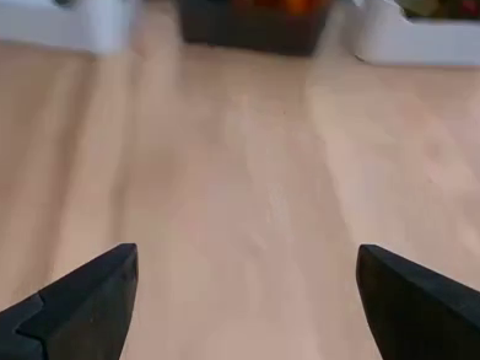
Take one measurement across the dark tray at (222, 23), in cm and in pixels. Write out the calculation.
True span ≈ 17.2 cm
Opposite edges: (177, 5), (320, 34)
Span in pixels = √((320 − 177)² + (34 − 5)²) = 146 px
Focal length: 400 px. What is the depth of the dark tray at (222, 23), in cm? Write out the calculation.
Distance = focal length × true span ÷ span in pixels = 400 × 17.2 ÷ 146 = 47.1 cm
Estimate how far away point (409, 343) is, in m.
0.082
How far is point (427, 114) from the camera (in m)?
0.432
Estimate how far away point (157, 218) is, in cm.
33.1
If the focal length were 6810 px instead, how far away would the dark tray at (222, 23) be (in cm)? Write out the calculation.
Distance = focal length × true span ÷ span in pixels = 6810 × 17.2 ÷ 146 = 802.3 cm
